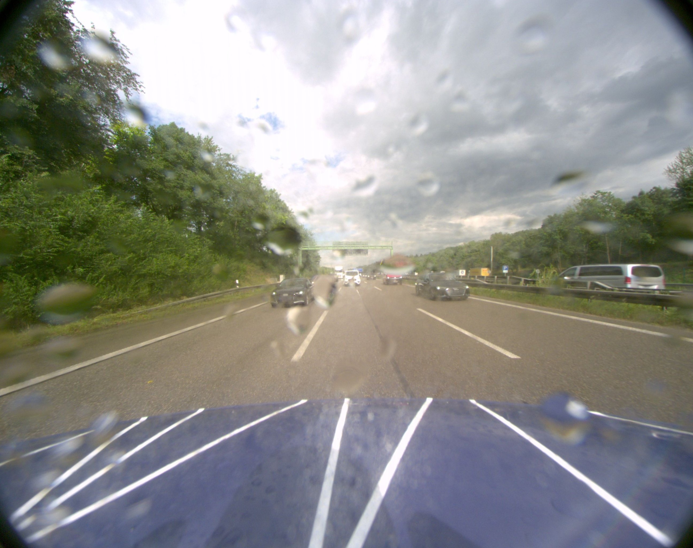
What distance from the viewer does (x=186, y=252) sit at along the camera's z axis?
58.2 feet

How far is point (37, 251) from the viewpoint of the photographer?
9.17 meters

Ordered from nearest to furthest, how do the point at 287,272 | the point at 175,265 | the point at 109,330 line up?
the point at 109,330 → the point at 175,265 → the point at 287,272

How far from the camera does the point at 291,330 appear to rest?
7441 millimetres

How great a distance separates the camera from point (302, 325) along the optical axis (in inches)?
317

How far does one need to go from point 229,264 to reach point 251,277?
8002 millimetres

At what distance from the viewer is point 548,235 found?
6238cm

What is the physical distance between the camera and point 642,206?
44743mm

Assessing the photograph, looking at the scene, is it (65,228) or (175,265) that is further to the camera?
(175,265)

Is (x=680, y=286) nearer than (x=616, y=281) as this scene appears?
Yes

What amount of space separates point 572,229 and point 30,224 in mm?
74560

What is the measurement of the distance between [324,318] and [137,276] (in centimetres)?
1099

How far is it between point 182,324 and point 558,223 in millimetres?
81288

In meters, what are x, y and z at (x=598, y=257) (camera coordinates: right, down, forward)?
(75.87, -5.91, 73.65)

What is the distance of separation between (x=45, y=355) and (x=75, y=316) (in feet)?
18.1

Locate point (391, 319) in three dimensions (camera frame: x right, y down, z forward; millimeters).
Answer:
(1578, 1514, 8732)

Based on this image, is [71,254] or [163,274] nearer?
[71,254]

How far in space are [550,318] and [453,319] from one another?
3.12m

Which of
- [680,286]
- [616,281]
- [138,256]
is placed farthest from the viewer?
[138,256]

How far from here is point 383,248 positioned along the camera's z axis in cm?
5401

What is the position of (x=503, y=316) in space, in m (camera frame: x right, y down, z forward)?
(5.37, 1.39, 8.38)

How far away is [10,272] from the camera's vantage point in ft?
26.5

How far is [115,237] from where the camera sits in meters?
13.2
